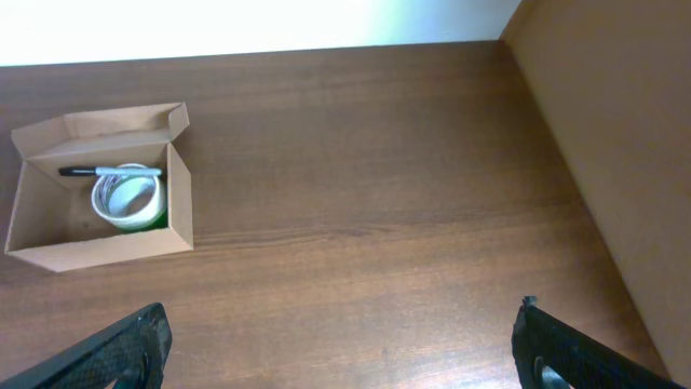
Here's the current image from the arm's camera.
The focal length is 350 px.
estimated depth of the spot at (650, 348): 543 millimeters.
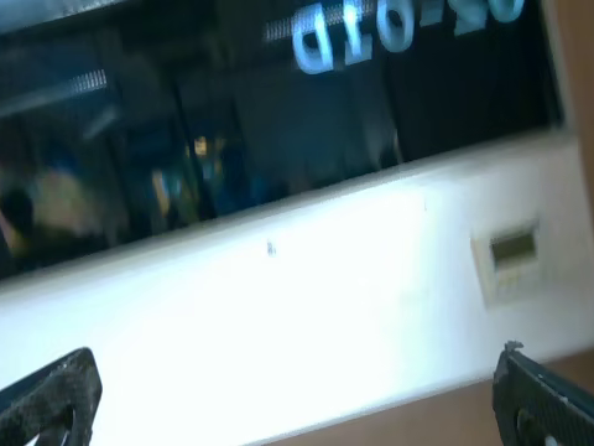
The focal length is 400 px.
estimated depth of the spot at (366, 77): 662 millimeters.
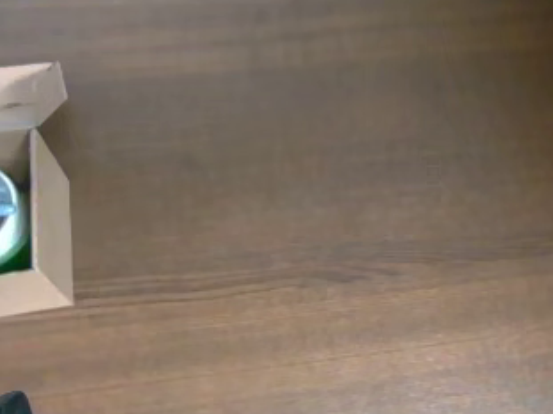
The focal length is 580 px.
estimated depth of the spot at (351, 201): 612 millimeters.
